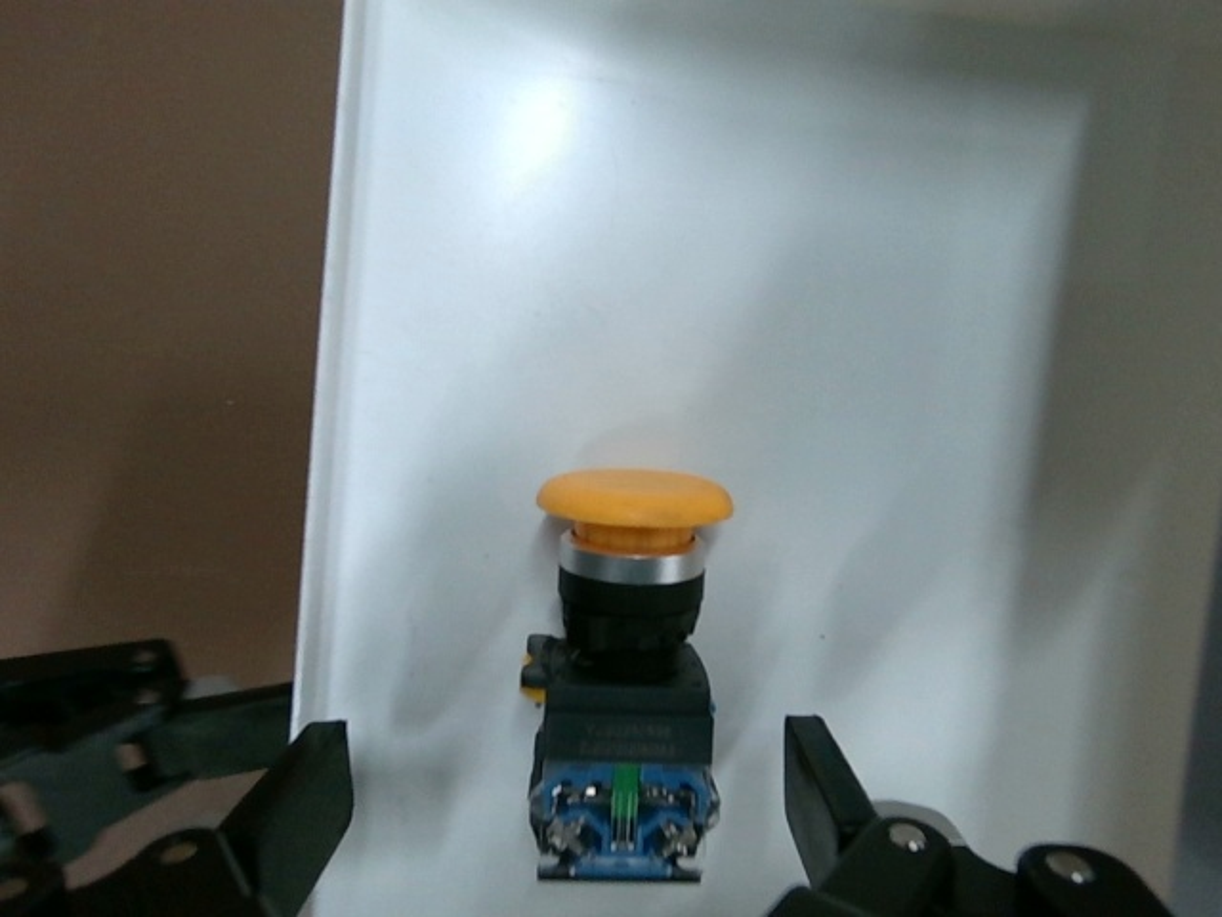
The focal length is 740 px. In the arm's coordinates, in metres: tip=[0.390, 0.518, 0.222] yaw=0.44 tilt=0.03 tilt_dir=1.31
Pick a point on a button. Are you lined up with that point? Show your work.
Button: at (629, 629)
Spot straight below the gripper: (566, 730)
Gap right in the image ≈ 0.014 m
Gap up in the image ≈ 0.025 m
Image right, in the arm's axes = (cos(yaw), sin(yaw)) = (cos(0.44), sin(0.44)) = (0.905, 0.426)
Image up, in the arm's axes = (-sin(yaw), cos(yaw)) = (-0.426, 0.905)
Move = gap right * image right + gap up * image up = 0.014 * (0.905, 0.426) + 0.025 * (-0.426, 0.905) = (0.002, 0.029) m
Target = tip + move = (0.390, 0.518) + (0.002, 0.029) = (0.392, 0.547) m
Distance to move = sqrt(0.002^2 + 0.029^2) = 0.029 m
Lined up (within 0.02 m)? 0.029 >= 0.02, so no
